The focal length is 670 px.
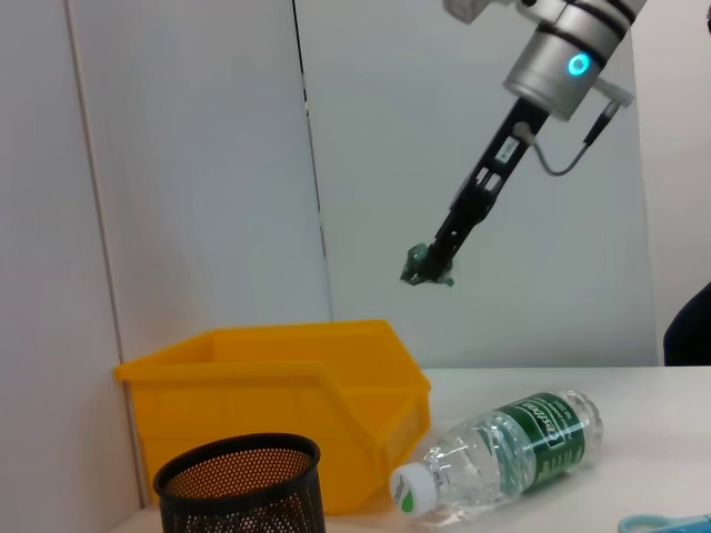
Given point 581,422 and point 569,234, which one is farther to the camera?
point 569,234

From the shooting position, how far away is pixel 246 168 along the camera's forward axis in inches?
29.61

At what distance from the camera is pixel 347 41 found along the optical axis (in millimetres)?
872

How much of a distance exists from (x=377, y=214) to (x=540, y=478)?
1.548ft

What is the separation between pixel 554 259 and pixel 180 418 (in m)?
0.498

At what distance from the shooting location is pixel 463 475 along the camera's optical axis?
46.0 centimetres

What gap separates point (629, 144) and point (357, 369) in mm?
431

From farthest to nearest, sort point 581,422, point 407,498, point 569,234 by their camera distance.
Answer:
point 569,234
point 581,422
point 407,498

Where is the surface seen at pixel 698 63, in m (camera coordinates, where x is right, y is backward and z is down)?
(0.943, -1.839, -0.554)

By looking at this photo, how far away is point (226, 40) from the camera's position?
73.2cm

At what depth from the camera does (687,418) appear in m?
0.608

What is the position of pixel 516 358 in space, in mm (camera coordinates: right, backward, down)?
(212, -855, 112)

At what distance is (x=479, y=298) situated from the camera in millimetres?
861

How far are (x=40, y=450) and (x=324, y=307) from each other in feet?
1.598

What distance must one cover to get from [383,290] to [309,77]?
29.9 cm

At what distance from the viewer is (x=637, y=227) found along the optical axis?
0.790m

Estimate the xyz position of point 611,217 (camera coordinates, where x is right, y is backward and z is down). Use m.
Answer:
(0.309, -0.798, -0.061)

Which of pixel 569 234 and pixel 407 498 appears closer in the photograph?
pixel 407 498

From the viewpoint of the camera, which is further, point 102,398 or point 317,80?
point 317,80

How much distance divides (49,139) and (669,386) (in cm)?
61.8

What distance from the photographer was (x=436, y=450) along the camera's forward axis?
0.473m

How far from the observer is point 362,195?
895 mm

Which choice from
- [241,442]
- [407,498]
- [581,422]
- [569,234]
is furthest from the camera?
[569,234]
